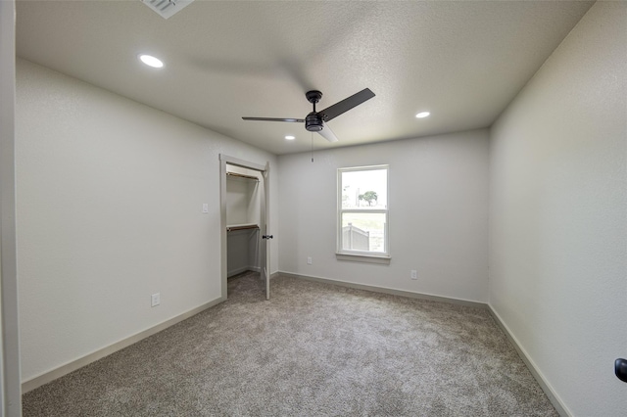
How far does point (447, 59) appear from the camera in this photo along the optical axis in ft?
5.50

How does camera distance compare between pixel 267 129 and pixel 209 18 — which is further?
pixel 267 129

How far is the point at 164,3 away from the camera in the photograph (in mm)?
1133

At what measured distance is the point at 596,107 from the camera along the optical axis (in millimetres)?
1269

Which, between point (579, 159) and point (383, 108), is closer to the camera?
point (579, 159)

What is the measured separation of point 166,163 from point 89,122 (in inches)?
27.5

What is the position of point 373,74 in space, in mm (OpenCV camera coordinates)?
(482, -1070, 1874)

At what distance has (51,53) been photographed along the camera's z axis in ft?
5.34

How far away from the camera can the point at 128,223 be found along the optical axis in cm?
229

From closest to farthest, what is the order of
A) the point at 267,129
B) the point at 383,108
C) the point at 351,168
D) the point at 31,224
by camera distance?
the point at 31,224, the point at 383,108, the point at 267,129, the point at 351,168

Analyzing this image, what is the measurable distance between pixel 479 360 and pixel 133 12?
3514mm

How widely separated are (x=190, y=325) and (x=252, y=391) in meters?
1.32

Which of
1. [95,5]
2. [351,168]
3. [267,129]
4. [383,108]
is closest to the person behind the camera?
[95,5]

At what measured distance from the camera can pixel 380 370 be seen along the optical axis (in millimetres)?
1937

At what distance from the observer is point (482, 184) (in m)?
3.10

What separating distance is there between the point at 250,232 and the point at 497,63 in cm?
453

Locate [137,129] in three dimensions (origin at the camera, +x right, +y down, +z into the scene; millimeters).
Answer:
(-1780, -798, 2371)

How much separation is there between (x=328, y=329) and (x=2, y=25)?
283 cm

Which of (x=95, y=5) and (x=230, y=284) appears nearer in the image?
(x=95, y=5)

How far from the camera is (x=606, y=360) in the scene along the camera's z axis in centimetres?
120

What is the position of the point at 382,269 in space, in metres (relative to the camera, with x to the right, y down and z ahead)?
(1.09, 0.97, 3.69)

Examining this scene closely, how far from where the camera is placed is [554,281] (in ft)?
5.29

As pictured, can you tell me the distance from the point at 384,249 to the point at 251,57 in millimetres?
3126
